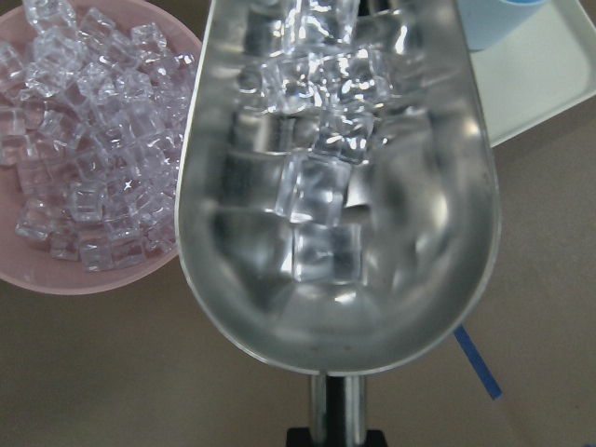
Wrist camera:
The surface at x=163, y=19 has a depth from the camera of 29.3 cm.
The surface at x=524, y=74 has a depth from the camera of 37.1 cm.
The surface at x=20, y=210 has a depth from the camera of 30.7 cm.
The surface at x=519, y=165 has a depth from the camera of 36.6 cm.
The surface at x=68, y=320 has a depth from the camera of 35.7 cm.
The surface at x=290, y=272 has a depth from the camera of 16.0 cm.
